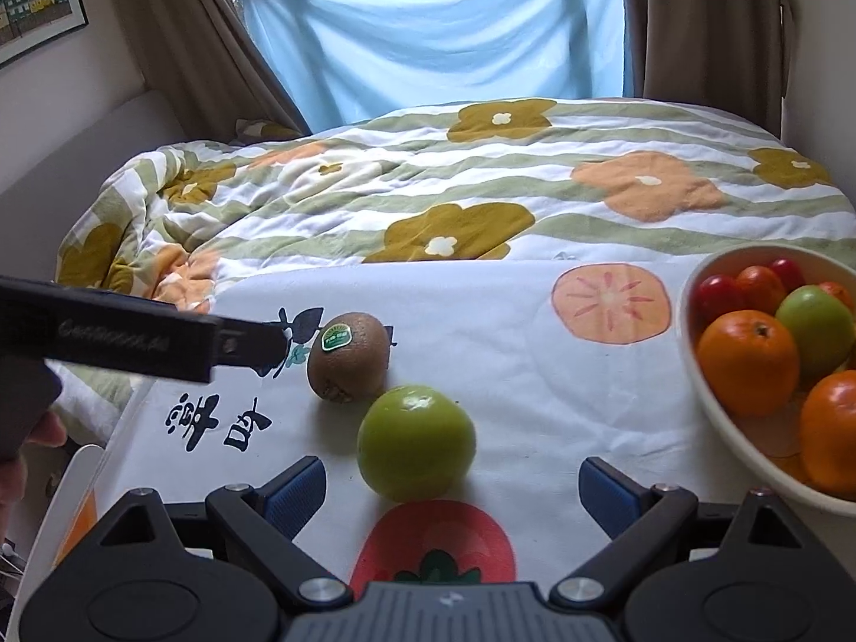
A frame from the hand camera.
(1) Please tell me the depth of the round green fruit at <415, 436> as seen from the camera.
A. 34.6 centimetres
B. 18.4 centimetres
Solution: B
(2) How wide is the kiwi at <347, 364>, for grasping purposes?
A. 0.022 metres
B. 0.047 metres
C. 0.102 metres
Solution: B
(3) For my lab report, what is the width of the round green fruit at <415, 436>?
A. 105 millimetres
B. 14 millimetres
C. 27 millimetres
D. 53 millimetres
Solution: D
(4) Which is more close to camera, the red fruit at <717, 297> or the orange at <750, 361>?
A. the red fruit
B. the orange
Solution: B
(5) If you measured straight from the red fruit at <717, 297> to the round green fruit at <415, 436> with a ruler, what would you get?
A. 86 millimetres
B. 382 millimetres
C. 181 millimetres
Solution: C
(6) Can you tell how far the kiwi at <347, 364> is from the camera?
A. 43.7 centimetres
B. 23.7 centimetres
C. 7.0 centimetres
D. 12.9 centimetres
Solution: B
